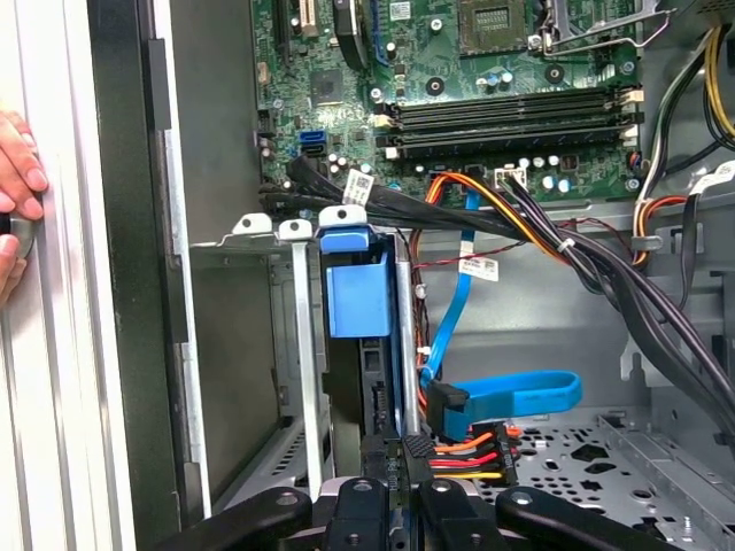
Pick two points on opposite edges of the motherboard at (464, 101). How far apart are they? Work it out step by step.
Real size ≈ 23.8 cm
Endpoints: (258, 101), (640, 101)
Apparent size = 640 - 258 = 382 px
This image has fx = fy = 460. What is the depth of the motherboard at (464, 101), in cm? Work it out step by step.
Distance = focal length · real size / apparent size = 460 · 23.8 / 382 = 28.7 cm
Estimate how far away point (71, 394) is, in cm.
36.0
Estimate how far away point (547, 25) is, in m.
0.283
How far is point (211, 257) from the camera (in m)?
0.231
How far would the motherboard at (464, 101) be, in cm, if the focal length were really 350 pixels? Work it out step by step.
Distance = focal length · real size / apparent size = 350 · 23.8 / 382 = 21.8 cm
